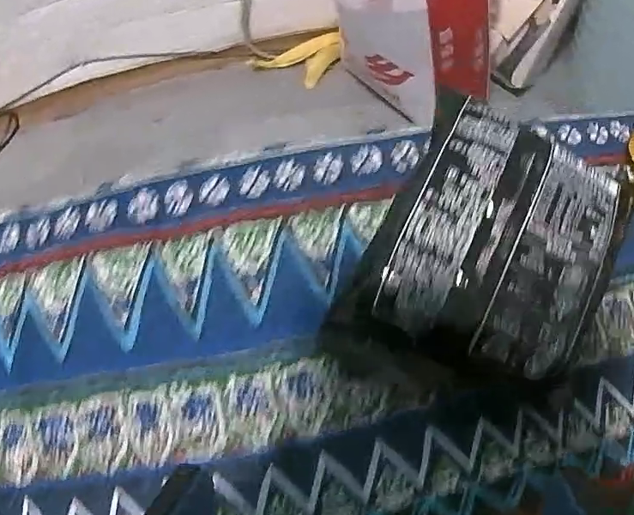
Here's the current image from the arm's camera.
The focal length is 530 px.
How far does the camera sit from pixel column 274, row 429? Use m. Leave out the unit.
0.165
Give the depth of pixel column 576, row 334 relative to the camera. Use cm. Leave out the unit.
15.1
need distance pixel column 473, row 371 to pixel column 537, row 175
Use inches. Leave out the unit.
2.7
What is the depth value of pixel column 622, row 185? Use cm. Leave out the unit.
17.0
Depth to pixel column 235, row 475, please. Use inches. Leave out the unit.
6.2
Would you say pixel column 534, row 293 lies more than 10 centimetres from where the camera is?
yep
